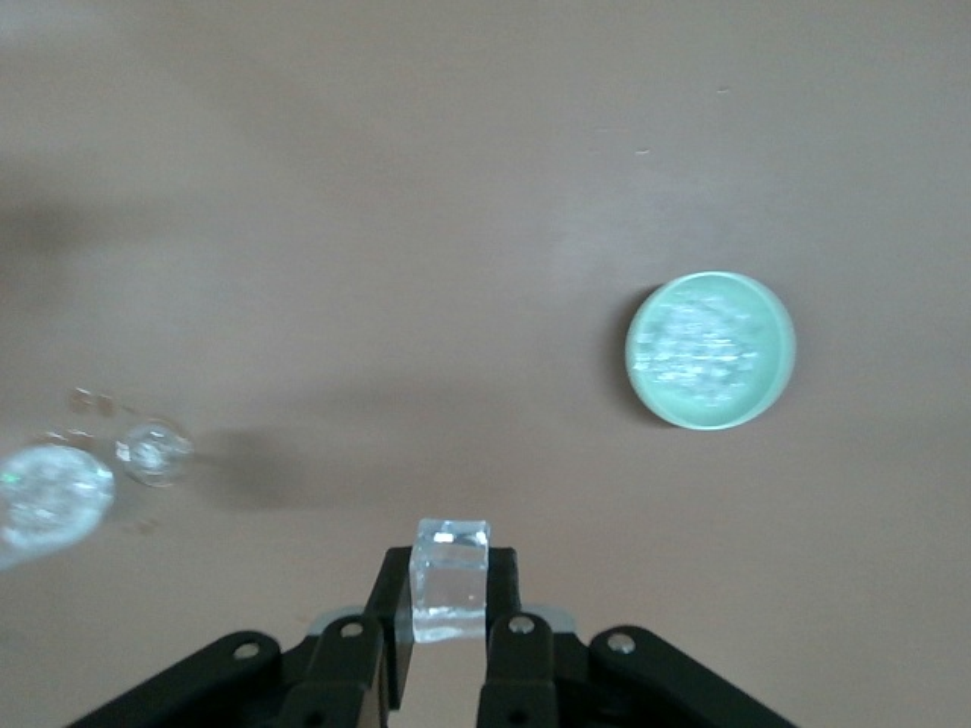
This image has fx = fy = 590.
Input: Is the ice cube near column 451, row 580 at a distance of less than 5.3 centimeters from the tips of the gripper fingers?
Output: yes
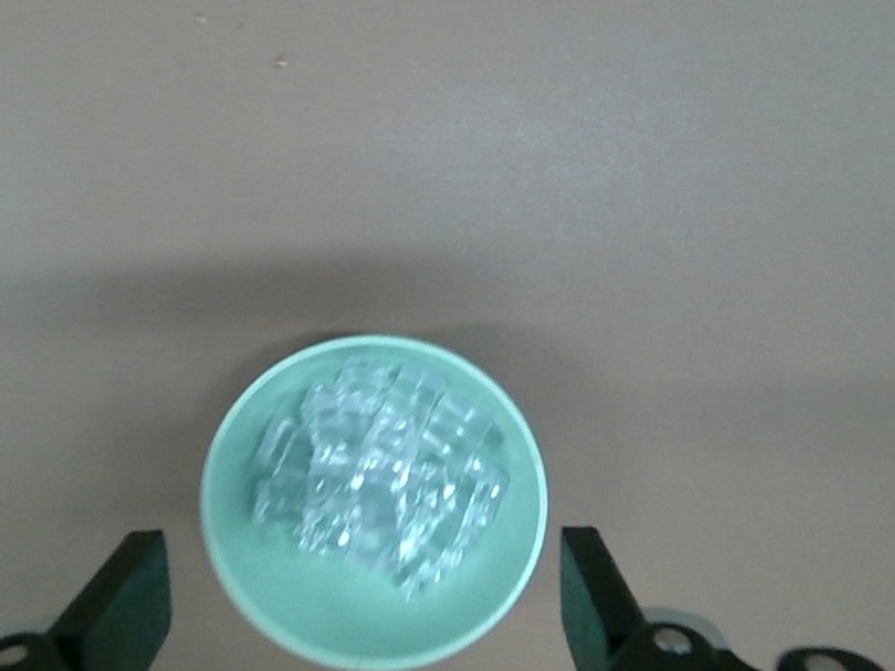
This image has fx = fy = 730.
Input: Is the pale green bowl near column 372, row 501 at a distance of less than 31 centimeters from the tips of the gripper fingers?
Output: yes
